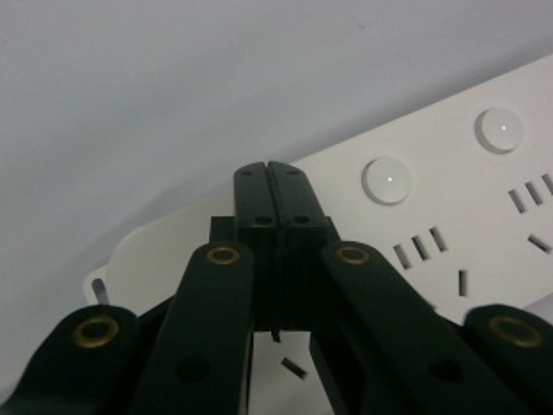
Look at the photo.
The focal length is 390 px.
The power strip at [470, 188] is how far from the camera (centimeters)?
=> Around 12.1 centimeters.
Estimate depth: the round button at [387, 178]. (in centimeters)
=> Somewhere near 11.9 centimeters.
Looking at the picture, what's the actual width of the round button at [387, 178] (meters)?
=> Just about 0.015 meters.
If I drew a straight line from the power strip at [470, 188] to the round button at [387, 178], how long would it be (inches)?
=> roughly 1.1 inches
